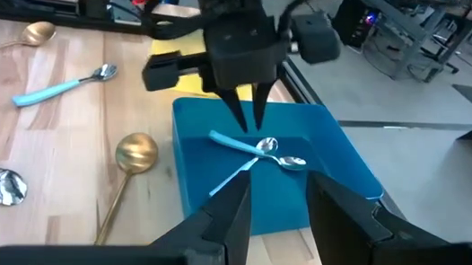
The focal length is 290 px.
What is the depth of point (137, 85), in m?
0.489
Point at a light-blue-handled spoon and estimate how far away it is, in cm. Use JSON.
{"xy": [104, 73], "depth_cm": 46.6}
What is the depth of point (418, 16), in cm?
318.8
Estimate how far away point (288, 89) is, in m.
0.628
